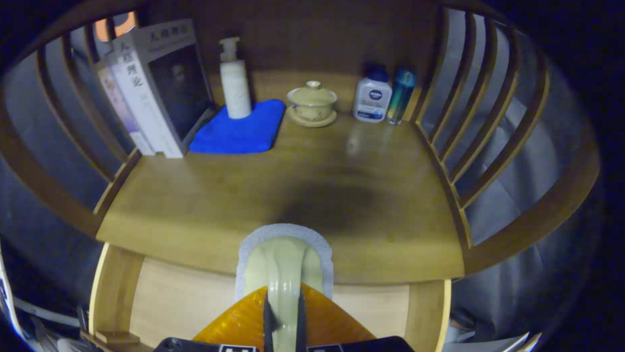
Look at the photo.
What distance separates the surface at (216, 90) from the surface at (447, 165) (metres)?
0.462 m
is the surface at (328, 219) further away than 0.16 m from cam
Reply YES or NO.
YES
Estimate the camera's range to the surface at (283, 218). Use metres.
0.267 m
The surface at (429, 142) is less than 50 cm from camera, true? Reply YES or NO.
YES
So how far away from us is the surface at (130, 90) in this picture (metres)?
0.209 m
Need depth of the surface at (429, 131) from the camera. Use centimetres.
37.7 cm
